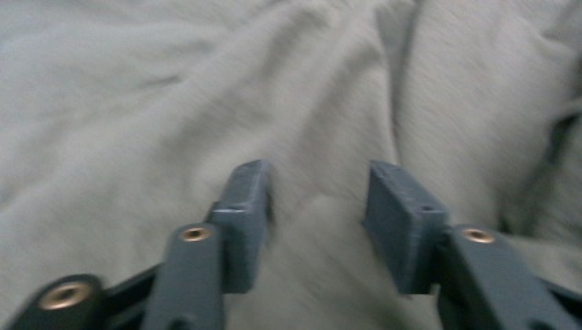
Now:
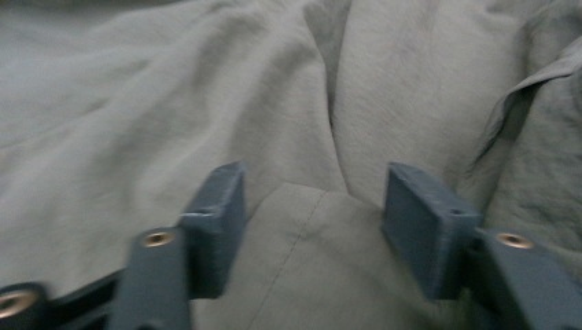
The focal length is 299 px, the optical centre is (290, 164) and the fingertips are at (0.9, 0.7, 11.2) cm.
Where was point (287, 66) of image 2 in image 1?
[354, 67]
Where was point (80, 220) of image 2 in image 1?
[139, 204]
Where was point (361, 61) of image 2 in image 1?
[430, 71]
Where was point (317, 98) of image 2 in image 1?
[380, 105]
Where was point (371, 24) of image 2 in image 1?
[441, 34]
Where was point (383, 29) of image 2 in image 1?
[453, 41]
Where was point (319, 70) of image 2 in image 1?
[381, 76]
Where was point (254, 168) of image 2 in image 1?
[311, 168]
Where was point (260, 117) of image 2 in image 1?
[326, 117]
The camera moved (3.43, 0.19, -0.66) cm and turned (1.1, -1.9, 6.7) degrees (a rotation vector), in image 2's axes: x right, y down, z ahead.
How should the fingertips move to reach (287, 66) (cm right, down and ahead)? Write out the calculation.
Match in image 1: (354, 67)
Lens distortion: small
Without the rotation = (354, 67) rotated by (-1.1, 1.9, -6.7) degrees = (353, 65)
Parallax in x = 353 - 287 = 66 px
Pixels from centre = 353 - 290 = 63 px
Depth = (focal length * move right - pixels from centre * move ahead) / parallax = (299 * 3.43 - 63 * (-0.66)) / 66 = (1025.57 - (-41.58)) / 66 = 1067.15 / 66 = 16.2 cm
Right of the camera = (x - centre x) * depth / focal length = (287 - 290) * 16.2 / 299 = -0.2 cm
Down from the camera = (y - centre y) * depth / focal length = (66 - 164) * 16.2 / 299 = -5.3 cm
Offset = (right, down, depth) - fingertips = (-0.2, -5.3, 16.2) - (0.9, 0.7, 11.2) = (-1.1, -6.0, 5.0) cm
Between the fingers? no
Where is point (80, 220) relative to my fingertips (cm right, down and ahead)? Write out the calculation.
Match in image 1: (139, 204)
Lens distortion: small
Without the rotation = (139, 204) rotated by (-1.1, 1.9, -6.7) degrees = (157, 226)
Parallax in x = 157 - 80 = 77 px
Pixels from centre = 157 - 290 = -133 px
Depth = (focal length * move right - pixels from centre * move ahead) / parallax = (299 * 3.43 - (-133) * (-0.66)) / 77 = (1025.57 - 87.78) / 77 = 937.79 / 77 = 12.2 cm
Right of the camera = (x - centre x) * depth / focal length = (80 - 290) * 12.2 / 299 = -8.6 cm
Down from the camera = (y - centre y) * depth / focal length = (220 - 164) * 12.2 / 299 = 2.3 cm
Offset = (right, down, depth) - fingertips = (-8.6, 2.3, 12.2) - (0.9, 0.7, 11.2) = (-9.5, 1.6, 1.0) cm
Between the fingers? no
